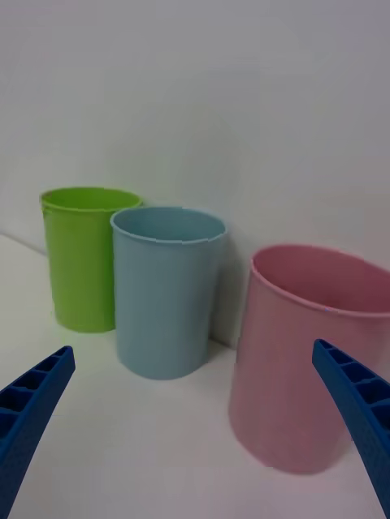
(1) If you measured straight from the light blue bin at <166, 274> to the pink bin at <276, 402> with a ruler, what would you get? Answer in centimeters.
Solution: 19.4 centimeters.
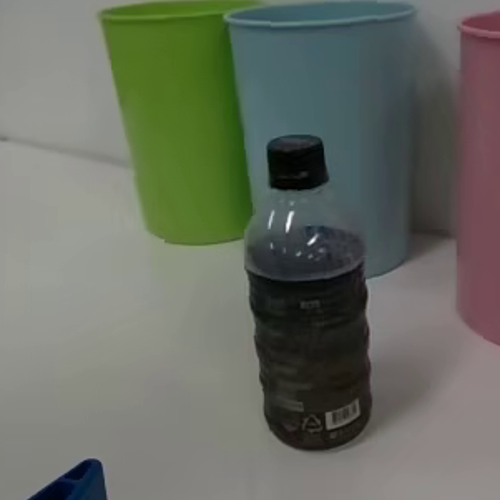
(2) If you measured straight from the light blue bin at <351, 77> to the bottle at <308, 288> with a ruler, what would you get? Answer in centimeters.
Solution: 23.4 centimeters.
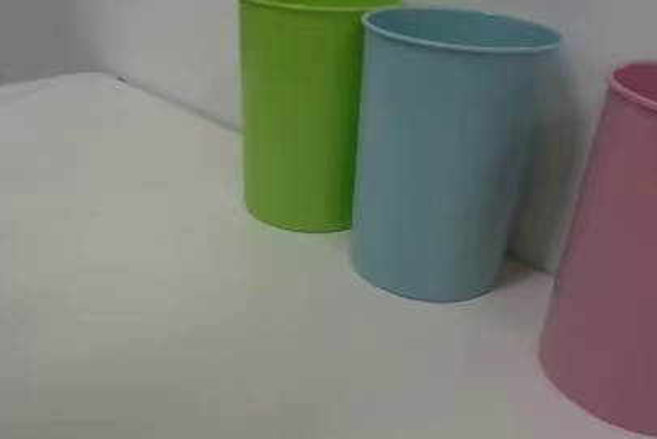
(3) If you measured straight from the pink bin at <633, 315> to the light blue bin at <445, 123> with a ruler, what would you get? Answer in centimeters.
Solution: 19.9 centimeters.
